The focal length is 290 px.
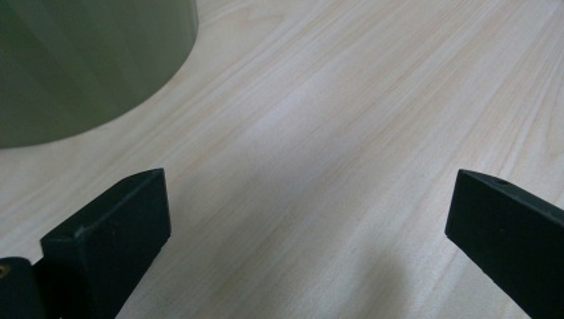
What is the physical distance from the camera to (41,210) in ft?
0.390

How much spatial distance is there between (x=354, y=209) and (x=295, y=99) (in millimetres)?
65

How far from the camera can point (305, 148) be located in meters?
0.138

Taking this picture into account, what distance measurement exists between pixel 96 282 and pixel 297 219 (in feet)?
0.255

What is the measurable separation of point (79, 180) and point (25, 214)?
0.023m

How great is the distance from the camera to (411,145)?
5.55 inches

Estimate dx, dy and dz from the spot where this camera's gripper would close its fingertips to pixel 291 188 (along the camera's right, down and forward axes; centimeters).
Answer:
(-0.6, 0.6, 1.5)

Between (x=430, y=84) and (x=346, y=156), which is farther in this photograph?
(x=430, y=84)

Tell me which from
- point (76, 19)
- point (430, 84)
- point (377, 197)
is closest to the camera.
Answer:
point (76, 19)

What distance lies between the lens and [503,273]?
0.229 feet

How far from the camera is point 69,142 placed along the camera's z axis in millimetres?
135

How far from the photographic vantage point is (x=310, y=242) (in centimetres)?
11.6

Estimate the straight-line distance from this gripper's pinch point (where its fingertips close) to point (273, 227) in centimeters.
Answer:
2.7

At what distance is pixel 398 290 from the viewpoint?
0.357ft

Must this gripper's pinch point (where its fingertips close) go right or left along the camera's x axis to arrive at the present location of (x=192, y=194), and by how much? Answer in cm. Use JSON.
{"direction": "left", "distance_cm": 4.9}

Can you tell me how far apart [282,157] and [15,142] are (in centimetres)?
12.1

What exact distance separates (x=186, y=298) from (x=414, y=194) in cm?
10.3

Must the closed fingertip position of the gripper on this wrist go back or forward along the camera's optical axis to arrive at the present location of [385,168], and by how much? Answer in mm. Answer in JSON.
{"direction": "forward", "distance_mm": 22}

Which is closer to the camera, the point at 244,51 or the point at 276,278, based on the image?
the point at 276,278

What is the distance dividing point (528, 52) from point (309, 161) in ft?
0.526

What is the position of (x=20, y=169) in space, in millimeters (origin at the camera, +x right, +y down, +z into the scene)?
(-116, 5, 128)

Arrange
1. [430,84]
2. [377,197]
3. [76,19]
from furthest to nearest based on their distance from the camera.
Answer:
[430,84], [377,197], [76,19]

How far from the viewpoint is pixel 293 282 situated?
109 mm

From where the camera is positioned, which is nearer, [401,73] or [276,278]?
[276,278]

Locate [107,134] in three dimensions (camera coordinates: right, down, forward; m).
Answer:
(-0.084, -0.012, 0.138)

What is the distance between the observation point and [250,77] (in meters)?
0.159

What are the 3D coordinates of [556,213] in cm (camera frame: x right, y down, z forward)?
(5.9, 1.2, 6.1)
